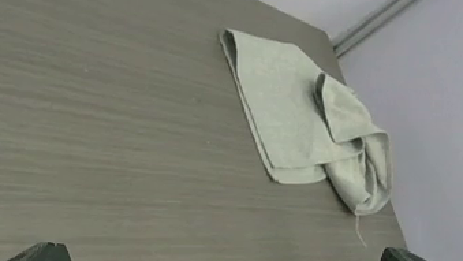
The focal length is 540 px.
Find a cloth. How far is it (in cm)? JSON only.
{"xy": [313, 131], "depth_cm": 85.4}
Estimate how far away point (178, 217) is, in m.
0.589
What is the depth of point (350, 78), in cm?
109.4
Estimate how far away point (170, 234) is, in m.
0.572
